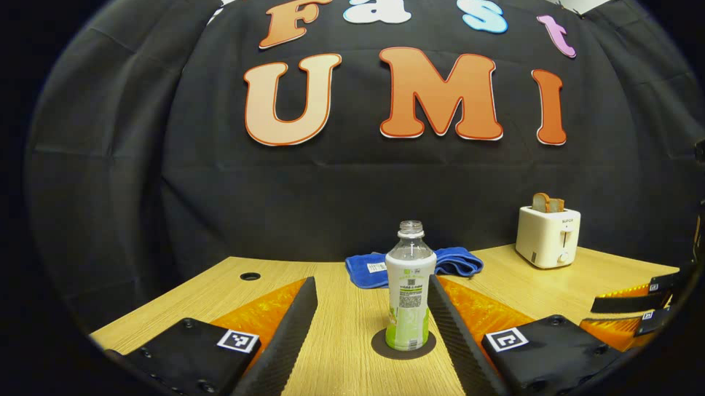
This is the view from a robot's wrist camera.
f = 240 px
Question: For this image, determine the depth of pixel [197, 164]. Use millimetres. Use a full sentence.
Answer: The range from the camera to pixel [197, 164] is 606 millimeters.

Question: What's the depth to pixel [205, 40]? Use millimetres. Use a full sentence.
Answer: By my estimate, pixel [205, 40] is 604 millimeters from the camera.

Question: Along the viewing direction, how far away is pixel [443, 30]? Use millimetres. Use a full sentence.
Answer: In camera coordinates, pixel [443, 30] has a depth of 523 millimeters.

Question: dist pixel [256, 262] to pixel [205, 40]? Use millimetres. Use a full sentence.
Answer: The Euclidean distance from pixel [256, 262] to pixel [205, 40] measures 1006 millimeters.

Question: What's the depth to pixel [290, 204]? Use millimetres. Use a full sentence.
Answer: In this image, the depth of pixel [290, 204] is roughly 603 millimeters.

